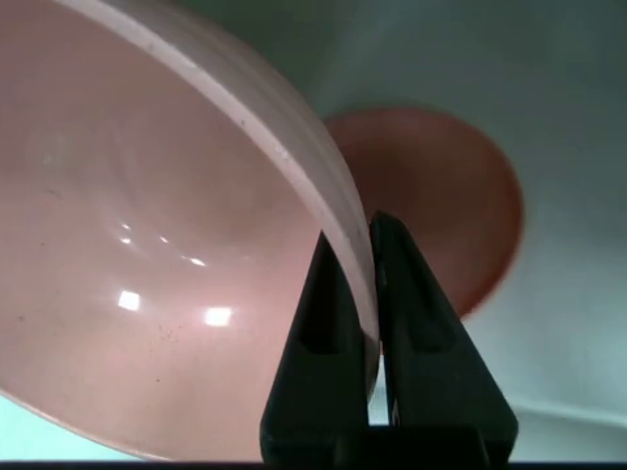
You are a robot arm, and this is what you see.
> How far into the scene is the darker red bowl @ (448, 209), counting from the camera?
220mm
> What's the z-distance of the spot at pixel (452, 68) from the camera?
272mm
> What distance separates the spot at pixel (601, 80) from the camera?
231mm
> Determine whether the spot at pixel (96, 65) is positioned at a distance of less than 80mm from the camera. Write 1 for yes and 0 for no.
0
